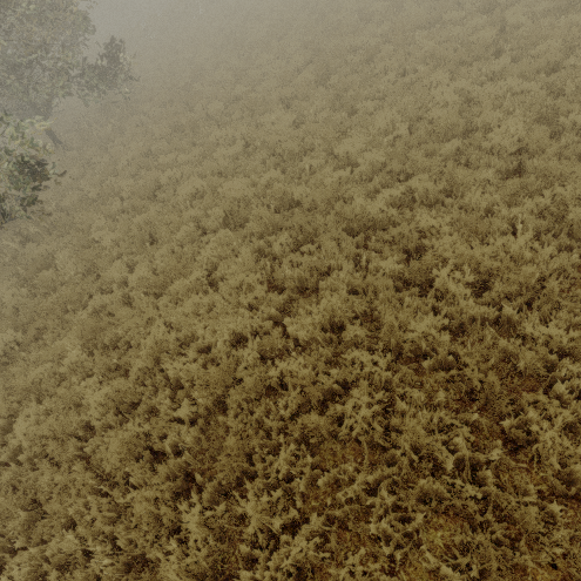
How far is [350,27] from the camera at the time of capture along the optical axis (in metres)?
16.3

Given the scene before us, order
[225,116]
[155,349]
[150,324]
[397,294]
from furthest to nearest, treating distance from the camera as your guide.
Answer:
1. [225,116]
2. [150,324]
3. [155,349]
4. [397,294]

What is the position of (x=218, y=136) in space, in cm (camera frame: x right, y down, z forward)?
(-240, -501, 1245)

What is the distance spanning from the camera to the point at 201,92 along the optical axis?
1669 cm

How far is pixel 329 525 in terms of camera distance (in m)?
4.24

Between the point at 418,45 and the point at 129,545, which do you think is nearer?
the point at 129,545

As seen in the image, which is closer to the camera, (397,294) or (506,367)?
(506,367)

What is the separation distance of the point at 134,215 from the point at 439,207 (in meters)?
8.15

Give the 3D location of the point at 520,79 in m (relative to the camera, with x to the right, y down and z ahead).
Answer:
(5.02, -4.63, 9.09)

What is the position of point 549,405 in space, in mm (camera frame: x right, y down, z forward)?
(2790, 1265, 4291)

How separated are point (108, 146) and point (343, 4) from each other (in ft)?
44.2

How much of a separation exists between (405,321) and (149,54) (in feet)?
102

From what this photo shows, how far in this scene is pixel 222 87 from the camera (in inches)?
600

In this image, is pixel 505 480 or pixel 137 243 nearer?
pixel 505 480

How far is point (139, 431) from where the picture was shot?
530cm

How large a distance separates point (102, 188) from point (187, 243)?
16.6ft

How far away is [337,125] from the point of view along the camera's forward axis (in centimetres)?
1089

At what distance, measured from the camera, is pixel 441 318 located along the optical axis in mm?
5428

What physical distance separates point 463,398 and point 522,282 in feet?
6.00

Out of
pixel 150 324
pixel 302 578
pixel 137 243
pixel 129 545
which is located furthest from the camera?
pixel 137 243

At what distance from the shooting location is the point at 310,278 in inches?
271

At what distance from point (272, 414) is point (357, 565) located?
85.8 inches

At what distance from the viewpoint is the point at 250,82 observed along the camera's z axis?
1559 centimetres
